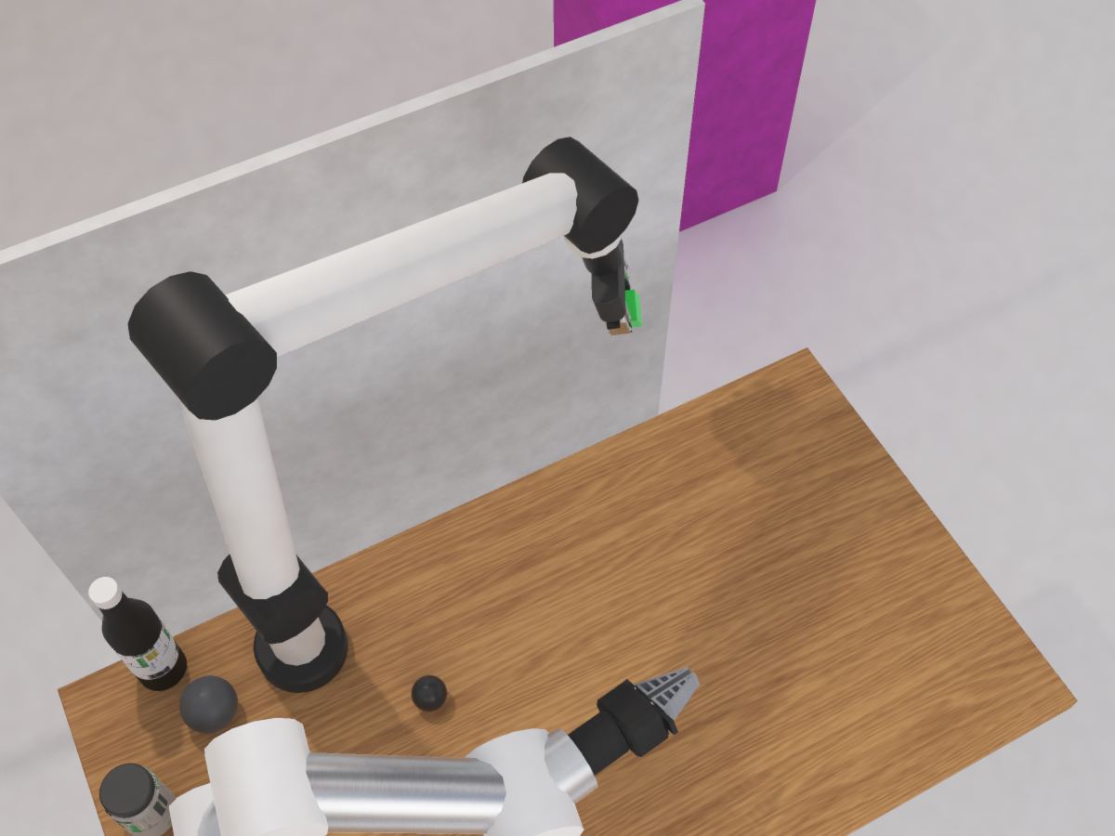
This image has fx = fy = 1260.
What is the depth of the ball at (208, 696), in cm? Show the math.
True size ≈ 6.5 cm
Edges: (208, 675), (208, 733)
Apparent size = 733 − 675 = 58 px
Depth = focal length × true size / apparent size = 1260 × 6.5 / 58 = 141.2 cm
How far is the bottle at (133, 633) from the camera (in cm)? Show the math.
True size ≈ 5.7 cm
Edges: (114, 649), (156, 615)
Apparent size = √((156 − 114)² + (649 − 615)²) = 54 px
Depth = focal length × true size / apparent size = 1260 × 5.7 / 54 = 133.0 cm
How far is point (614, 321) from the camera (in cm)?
143.1
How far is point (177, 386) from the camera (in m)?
0.999
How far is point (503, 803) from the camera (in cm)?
125.7
